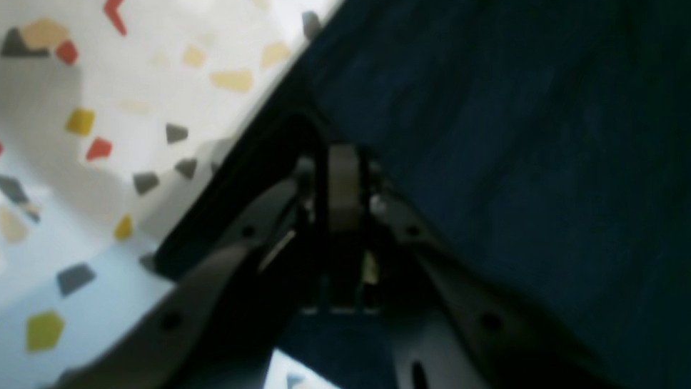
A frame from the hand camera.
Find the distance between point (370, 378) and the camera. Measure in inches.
6.4 in
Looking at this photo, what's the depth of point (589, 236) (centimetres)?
17.6 cm
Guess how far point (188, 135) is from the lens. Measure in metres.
0.124 m
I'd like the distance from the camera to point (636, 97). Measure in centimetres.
16.6 cm
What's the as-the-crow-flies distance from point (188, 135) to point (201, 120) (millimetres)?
6 mm
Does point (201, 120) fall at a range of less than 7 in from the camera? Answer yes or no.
Yes
